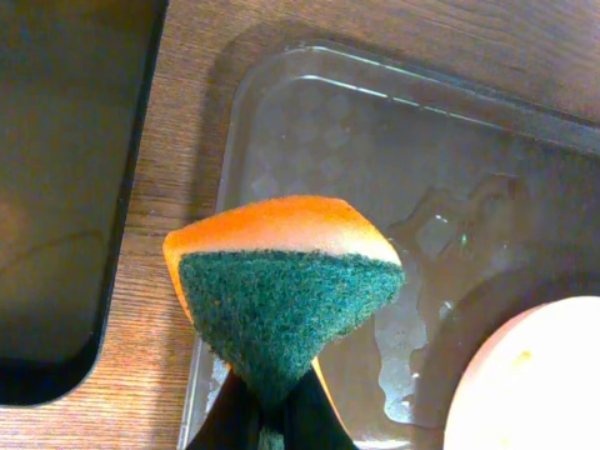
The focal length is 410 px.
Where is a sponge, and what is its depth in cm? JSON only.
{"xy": [288, 294], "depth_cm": 6.8}
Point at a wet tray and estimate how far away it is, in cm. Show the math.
Pixel: (376, 138)
Endpoints: (445, 76), (445, 418)
Size in pixels = 418 - 76 = 342 px
True size: about 21.1 cm
Depth = focal length * true size / size in pixels = 410 * 21.1 / 342 = 25.3 cm
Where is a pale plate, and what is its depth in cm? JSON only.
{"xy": [575, 374], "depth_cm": 26.6}
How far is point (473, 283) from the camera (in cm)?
25.6
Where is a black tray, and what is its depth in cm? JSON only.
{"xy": [0, 188], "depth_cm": 18.5}
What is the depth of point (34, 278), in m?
0.188
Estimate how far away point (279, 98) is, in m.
0.222
